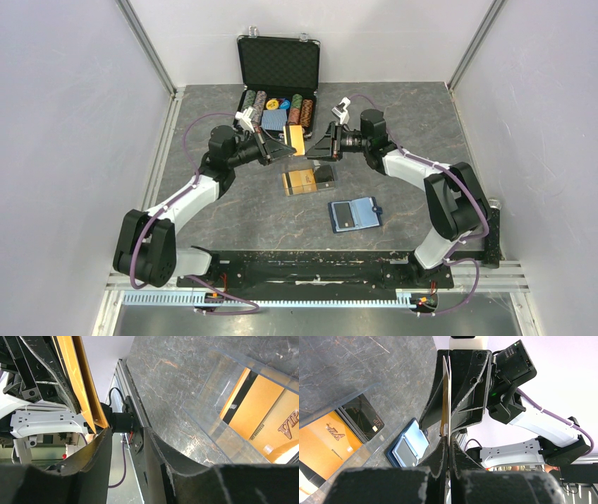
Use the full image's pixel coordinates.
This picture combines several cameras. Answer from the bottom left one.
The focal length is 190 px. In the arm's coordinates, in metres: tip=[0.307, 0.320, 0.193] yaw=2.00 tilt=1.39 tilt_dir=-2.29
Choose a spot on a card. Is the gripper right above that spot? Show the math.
Card: pixel (76, 368)
Where the gripper would land: (268, 436)
Gap right in the picture ≈ 0.023 m, ignoring height (the point only appears left of the landing spot because of the viewpoint)
Gap up in the picture ≈ 0.034 m
Picture right, in the arm's axes = (cos(yaw), sin(yaw)) = (cos(2.00), sin(2.00)) = (-0.416, 0.909)
Picture up, in the arm's axes = (-sin(yaw), cos(yaw)) = (-0.909, -0.416)
Move = gap right * picture right + gap up * picture up = 0.023 * (-0.416, 0.909) + 0.034 * (-0.909, -0.416) = (-0.040, 0.007) m
Target = tip + move = (0.307, 0.320) + (-0.040, 0.007) = (0.267, 0.327) m
Length of the move = sqrt((-0.040)^2 + 0.007^2) = 0.041 m
Lined up (within 0.02 m)? 0.041 >= 0.02, so no
